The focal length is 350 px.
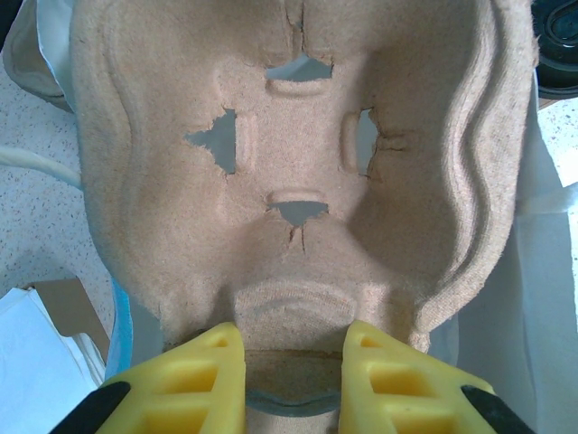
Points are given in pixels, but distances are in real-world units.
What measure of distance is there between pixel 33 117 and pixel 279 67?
441mm

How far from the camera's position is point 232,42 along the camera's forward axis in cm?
9.2

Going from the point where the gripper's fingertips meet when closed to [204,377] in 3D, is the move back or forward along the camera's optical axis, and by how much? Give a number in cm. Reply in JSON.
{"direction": "back", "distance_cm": 2.2}

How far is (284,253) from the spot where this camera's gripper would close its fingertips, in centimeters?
2.4

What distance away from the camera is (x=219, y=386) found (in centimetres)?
6.2

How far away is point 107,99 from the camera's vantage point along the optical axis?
80mm

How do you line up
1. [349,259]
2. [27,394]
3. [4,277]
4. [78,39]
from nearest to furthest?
1. [78,39]
2. [349,259]
3. [27,394]
4. [4,277]

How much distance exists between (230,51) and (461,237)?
75mm

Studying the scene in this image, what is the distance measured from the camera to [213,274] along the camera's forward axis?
0.10 meters

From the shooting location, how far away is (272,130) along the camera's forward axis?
0.10m

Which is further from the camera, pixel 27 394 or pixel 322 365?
pixel 27 394

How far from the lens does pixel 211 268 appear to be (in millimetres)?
97

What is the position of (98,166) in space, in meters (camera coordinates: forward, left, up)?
(0.082, 0.044, 0.012)

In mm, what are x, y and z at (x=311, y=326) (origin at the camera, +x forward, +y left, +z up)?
(86, -5, -27)

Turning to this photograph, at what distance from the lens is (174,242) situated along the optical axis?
9.4 cm

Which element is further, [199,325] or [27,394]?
[27,394]

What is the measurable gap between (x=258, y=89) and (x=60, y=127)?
0.41 m

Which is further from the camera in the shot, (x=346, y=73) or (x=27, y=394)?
(x=27, y=394)

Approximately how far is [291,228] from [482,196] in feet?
0.17

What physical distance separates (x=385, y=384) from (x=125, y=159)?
0.08m

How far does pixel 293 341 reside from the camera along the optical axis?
3.39 inches

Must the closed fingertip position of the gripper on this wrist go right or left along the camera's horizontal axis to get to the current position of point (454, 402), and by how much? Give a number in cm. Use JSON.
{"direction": "right", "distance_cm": 2.6}

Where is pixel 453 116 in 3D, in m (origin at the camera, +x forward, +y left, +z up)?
(0.078, -0.037, 0.022)

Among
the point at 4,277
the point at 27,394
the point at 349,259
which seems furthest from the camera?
the point at 4,277

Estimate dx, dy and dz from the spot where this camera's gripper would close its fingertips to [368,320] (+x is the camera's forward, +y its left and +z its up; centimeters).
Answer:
(-0.1, -2.0, 0.7)

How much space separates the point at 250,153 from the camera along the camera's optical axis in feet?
0.35

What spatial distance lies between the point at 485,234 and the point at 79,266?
0.41m
